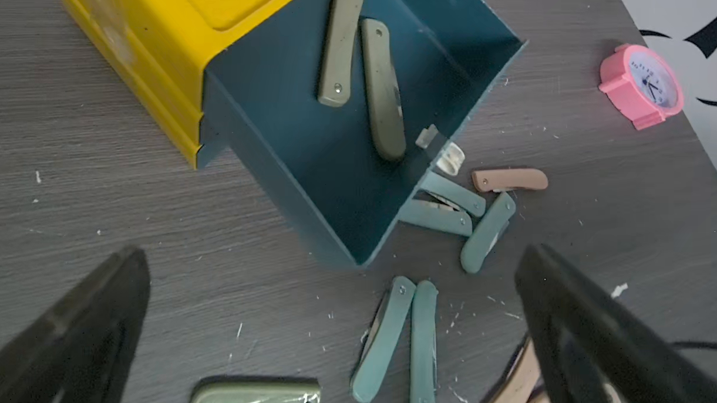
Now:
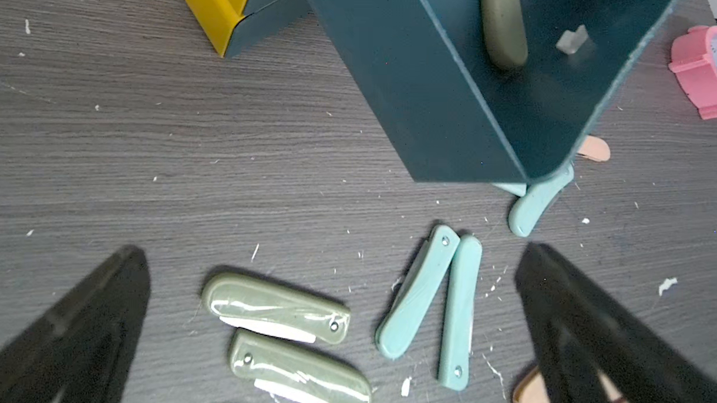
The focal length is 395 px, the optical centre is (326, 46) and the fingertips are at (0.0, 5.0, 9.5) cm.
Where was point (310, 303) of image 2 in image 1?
[285, 391]
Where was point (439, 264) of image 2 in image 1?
[399, 312]
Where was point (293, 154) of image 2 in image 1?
[264, 239]
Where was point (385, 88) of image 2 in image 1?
[285, 205]
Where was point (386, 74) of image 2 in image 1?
[282, 197]
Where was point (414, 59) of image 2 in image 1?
[290, 192]
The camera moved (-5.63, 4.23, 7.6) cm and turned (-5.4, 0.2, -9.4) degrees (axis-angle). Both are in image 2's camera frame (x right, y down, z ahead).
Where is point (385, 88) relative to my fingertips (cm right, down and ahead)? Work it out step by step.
Same point in image 1: (285, 205)
Lens distortion: small
Without the rotation = (285, 205) rotated by (5.4, -0.2, 9.4) degrees = (263, 155)
Parallax in x = 263 − 385 = -122 px
Pixels from centre = 263 − 326 = -63 px
Depth = (focal length × move right − pixels from centre × move ahead) ÷ parallax = (395 × (-5.63) − (-63) × 7.6) ÷ (-122) = (-2223.85 − (-478.8)) ÷ (-122) = -1745.05 ÷ (-122) = 14.3 cm
Right of the camera = (x − centre x) × depth ÷ focal length = (385 − 326) × 14.3 ÷ 395 = 2.1 cm
Down from the camera = (y − centre y) × depth ÷ focal length = (88 − 46) × 14.3 ÷ 395 = 1.5 cm
Offset = (right, down, depth) − fingertips = (2.1, 1.5, 14.3) − (0.0, 5.0, 9.5) = (2.1, -3.5, 4.8) cm
Between the fingers? no
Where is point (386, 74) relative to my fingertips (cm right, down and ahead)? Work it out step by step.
Same point in image 1: (282, 197)
Lens distortion: small
Without the rotation = (282, 197) rotated by (5.4, -0.2, 9.4) degrees = (262, 147)
Parallax in x = 262 − 386 = -124 px
Pixels from centre = 262 − 326 = -64 px
Depth = (focal length × move right − pixels from centre × move ahead) ÷ parallax = (395 × (-5.63) − (-64) × 7.6) ÷ (-124) = (-2223.85 − (-486.4)) ÷ (-124) = -1737.45 ÷ (-124) = 14.0 cm
Right of the camera = (x − centre x) × depth ÷ focal length = (386 − 326) × 14.0 ÷ 395 = 2.1 cm
Down from the camera = (y − centre y) × depth ÷ focal length = (74 − 46) × 14.0 ÷ 395 = 1.0 cm
Offset = (right, down, depth) − fingertips = (2.1, 1.0, 14.0) − (0.0, 5.0, 9.5) = (2.1, -4.0, 4.5) cm
Between the fingers? no
